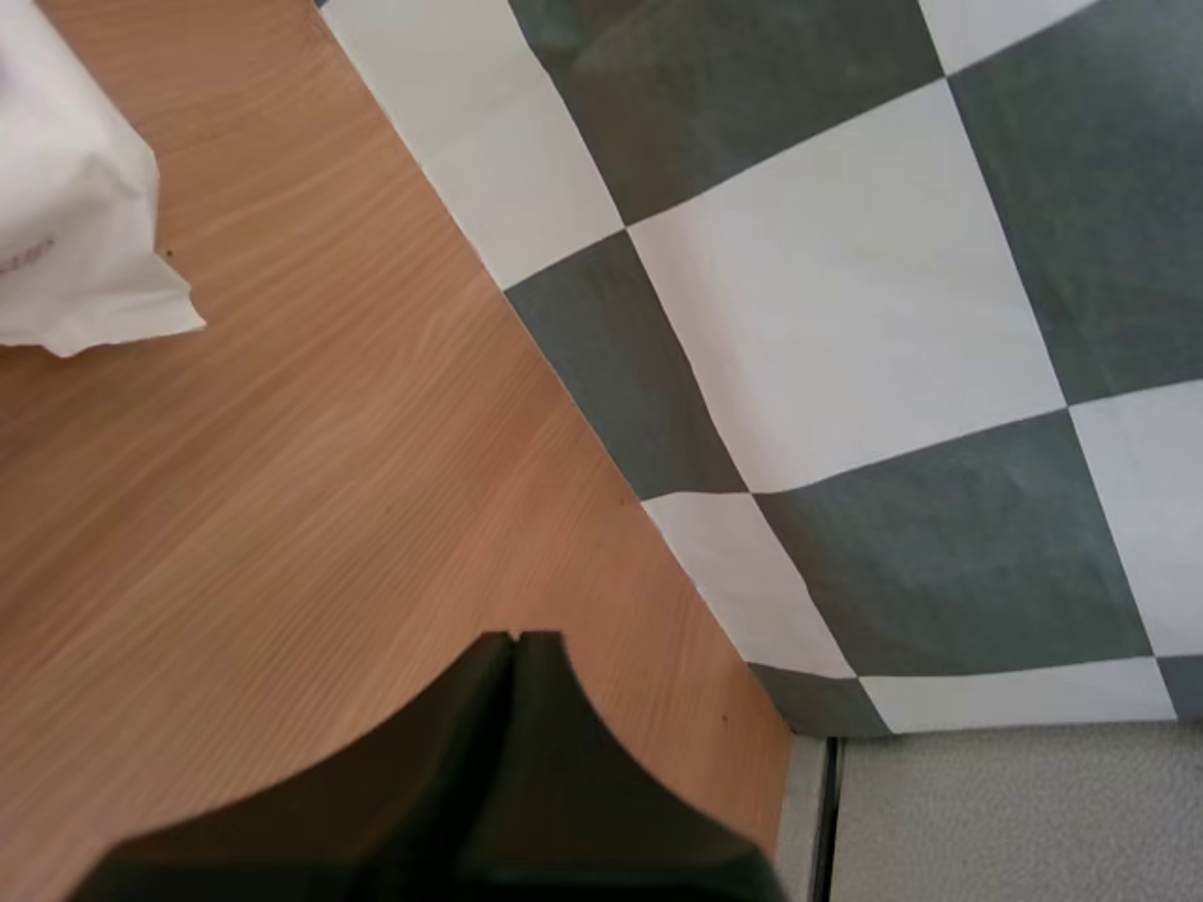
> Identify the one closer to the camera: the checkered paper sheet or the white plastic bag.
the white plastic bag
